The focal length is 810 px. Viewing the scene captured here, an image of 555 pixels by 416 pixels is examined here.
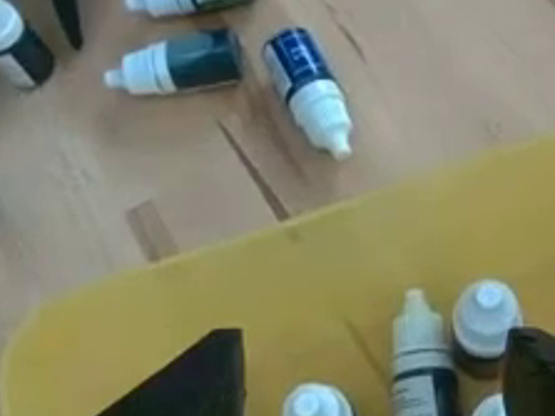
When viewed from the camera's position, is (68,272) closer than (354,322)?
No

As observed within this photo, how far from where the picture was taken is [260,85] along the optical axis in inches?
11.43

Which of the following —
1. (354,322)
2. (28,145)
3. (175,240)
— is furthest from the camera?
(28,145)

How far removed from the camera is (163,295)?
0.21 meters

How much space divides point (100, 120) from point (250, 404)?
120 millimetres

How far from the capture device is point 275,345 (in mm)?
248

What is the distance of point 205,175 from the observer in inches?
11.00

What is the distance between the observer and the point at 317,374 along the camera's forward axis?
9.51 inches

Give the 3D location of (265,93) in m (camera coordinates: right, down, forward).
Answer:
(-0.004, -0.040, 0.288)

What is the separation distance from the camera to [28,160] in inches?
11.71

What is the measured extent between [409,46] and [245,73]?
59mm

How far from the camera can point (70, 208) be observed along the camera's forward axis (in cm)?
28.5

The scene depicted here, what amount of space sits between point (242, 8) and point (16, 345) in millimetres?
164

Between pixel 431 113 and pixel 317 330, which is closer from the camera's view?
pixel 317 330

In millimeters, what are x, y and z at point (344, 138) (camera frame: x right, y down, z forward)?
(22, -22, 261)

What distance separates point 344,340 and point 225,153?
0.08 m

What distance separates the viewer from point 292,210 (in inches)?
10.51
